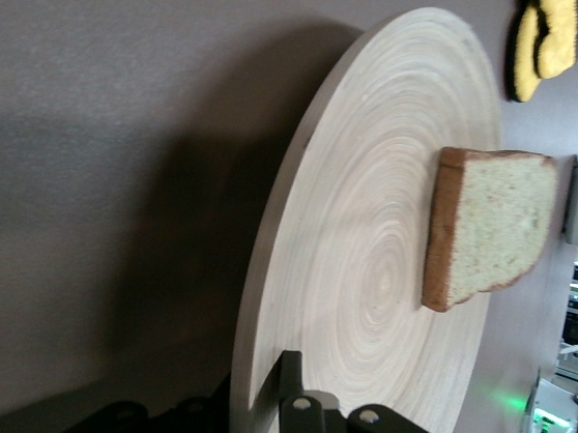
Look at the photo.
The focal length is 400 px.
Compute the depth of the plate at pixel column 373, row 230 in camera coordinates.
22.3 cm
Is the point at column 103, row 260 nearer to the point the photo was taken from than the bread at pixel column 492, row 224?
yes
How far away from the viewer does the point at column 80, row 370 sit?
12.5 cm
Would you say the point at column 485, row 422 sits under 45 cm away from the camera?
no
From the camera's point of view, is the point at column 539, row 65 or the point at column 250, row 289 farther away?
the point at column 539, row 65
